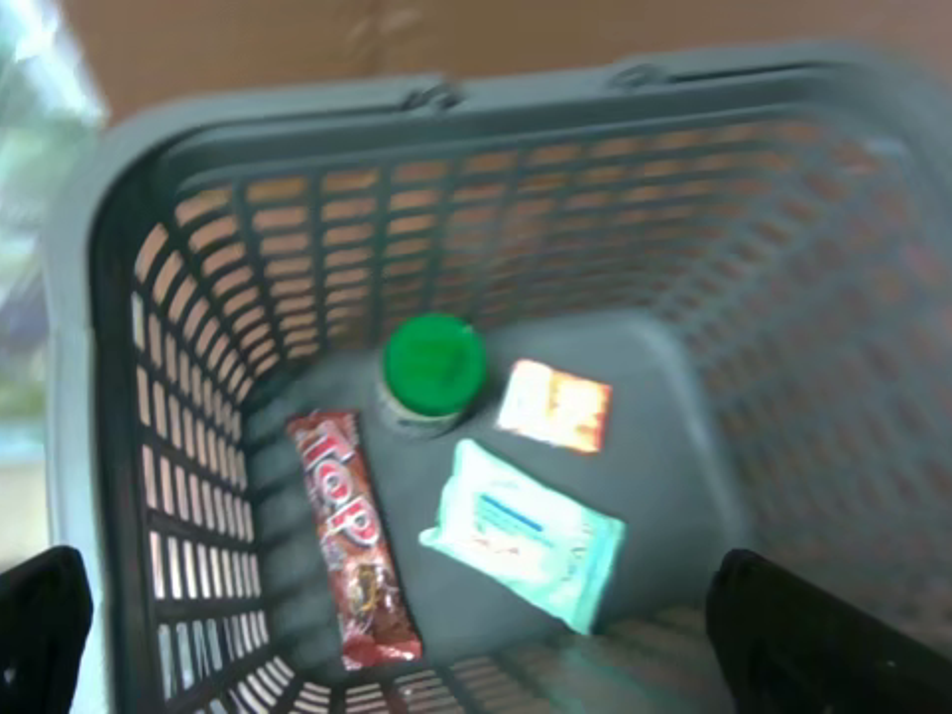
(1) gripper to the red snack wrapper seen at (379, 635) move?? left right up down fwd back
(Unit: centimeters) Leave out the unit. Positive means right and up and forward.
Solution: [-1.0, -27.9, 22.9]
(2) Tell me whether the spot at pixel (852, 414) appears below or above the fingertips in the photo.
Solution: above
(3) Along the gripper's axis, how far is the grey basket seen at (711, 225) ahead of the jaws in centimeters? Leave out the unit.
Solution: 35.2
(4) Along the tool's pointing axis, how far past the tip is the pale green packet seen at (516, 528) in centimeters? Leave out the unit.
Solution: 27.7
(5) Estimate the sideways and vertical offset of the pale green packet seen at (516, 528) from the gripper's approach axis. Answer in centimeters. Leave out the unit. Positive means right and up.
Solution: [8.4, -22.9]
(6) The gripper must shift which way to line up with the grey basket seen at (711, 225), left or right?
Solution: right
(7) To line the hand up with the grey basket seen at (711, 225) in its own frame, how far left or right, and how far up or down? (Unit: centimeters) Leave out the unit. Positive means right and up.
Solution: [21.0, -3.6]
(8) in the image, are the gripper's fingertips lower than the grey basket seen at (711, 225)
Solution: yes
